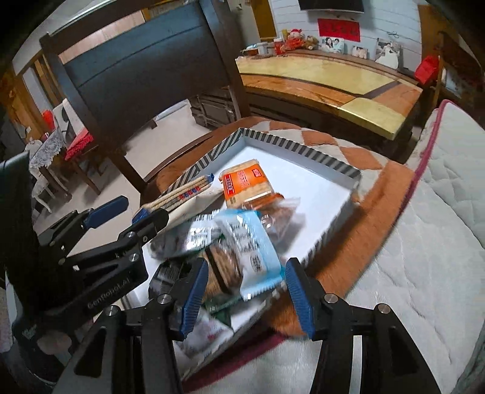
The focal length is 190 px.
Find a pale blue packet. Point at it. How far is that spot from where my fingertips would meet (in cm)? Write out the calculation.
Where the fingertips would meet: pixel (245, 265), depth ≈ 12.9 cm
Pale blue packet: pixel (241, 227), depth ≈ 17.1 cm
Ahead = object depth - fingertip depth = 17.1 - 12.9 = 4.2 cm
Right of the fingertips ≈ -0.3 cm
Down from the fingertips ≈ -2.4 cm
Distance = √(ahead² + right² + down²) = √(4.2² + (-0.3)² + (-2.4)²) = 4.8 cm
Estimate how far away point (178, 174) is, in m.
0.356
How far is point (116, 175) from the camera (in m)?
1.418
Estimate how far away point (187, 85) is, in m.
0.330
